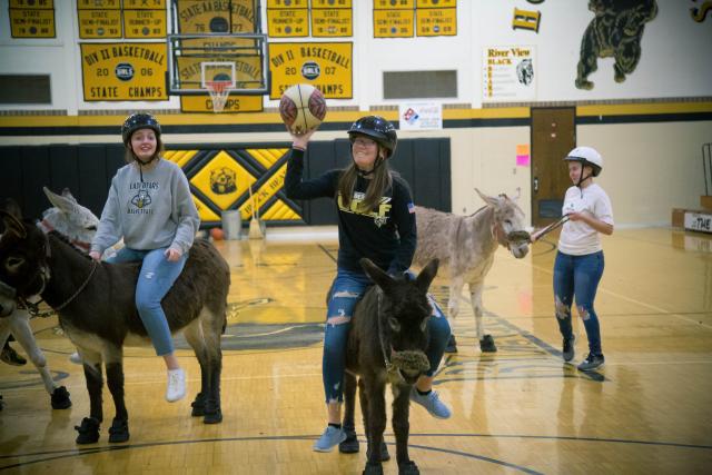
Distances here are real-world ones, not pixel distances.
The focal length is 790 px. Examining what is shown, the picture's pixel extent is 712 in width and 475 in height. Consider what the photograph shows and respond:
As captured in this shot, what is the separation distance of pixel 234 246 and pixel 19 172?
5.08 metres

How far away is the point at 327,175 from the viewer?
4.38 metres

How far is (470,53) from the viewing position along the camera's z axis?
17781mm

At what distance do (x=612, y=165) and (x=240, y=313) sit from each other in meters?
11.9

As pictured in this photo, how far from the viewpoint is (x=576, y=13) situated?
17.7 meters

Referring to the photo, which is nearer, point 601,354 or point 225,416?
point 225,416

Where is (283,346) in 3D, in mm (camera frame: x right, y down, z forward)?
(-677, 1013, 7336)

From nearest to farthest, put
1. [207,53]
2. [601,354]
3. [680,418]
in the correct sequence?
1. [680,418]
2. [601,354]
3. [207,53]

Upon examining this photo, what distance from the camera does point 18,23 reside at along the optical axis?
16.9 meters

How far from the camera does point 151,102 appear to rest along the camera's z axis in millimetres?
17422

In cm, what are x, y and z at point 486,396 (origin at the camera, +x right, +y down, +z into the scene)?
(93, 113, 561)

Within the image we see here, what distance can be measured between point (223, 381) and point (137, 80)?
12.6 meters

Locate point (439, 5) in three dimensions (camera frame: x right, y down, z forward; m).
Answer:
(1.87, -5.18, 17.61)

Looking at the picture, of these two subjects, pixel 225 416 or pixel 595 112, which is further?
pixel 595 112

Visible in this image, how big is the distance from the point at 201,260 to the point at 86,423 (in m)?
1.23

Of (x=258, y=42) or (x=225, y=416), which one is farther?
(x=258, y=42)

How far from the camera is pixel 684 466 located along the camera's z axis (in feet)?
13.7

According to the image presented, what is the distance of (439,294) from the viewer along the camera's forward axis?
10.1 metres

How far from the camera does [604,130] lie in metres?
18.0

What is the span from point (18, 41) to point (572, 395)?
15.3 meters

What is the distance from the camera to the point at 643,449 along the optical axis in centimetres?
443

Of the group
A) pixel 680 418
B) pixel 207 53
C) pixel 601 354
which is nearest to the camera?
pixel 680 418

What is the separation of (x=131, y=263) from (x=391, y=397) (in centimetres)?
207
